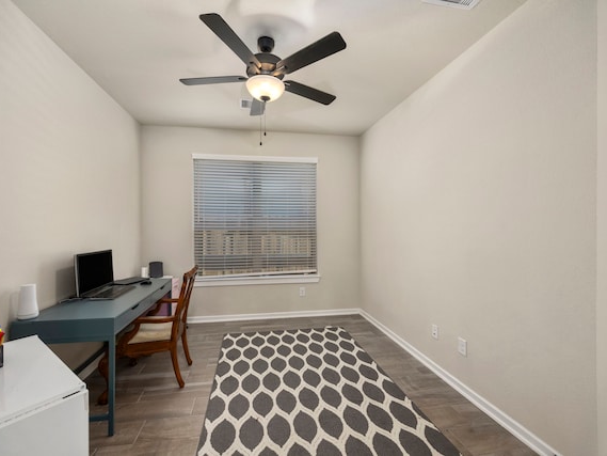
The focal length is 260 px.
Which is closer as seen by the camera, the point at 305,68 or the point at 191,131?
the point at 305,68

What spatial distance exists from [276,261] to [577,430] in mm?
3007

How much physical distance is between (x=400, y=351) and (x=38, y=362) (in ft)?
9.38

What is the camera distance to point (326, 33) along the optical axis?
6.10 feet

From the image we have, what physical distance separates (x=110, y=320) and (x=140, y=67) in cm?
204

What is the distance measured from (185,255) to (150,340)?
5.07 feet

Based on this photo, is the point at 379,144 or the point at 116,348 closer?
the point at 116,348

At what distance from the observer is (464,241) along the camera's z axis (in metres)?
2.13

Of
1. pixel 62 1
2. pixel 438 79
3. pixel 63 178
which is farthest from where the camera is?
pixel 438 79

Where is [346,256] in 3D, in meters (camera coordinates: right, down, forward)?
(0.62, 0.43, 3.96)

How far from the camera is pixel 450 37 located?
6.35 ft

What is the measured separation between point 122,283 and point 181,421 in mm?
1473

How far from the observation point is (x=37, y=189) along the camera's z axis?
67.3 inches

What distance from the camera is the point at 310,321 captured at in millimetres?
3573

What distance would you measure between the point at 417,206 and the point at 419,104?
1004mm

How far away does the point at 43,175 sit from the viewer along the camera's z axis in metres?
1.76

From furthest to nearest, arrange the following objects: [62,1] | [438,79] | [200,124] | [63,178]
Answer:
[200,124] > [438,79] > [63,178] > [62,1]

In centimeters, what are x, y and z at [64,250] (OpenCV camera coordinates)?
(-189, 18, 198)

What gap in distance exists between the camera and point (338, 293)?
393cm

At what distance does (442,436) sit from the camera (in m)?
1.68

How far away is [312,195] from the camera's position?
3.85m

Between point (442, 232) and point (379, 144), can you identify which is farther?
point (379, 144)

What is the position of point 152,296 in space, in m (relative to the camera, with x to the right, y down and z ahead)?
(-1.36, 0.61, 2.29)
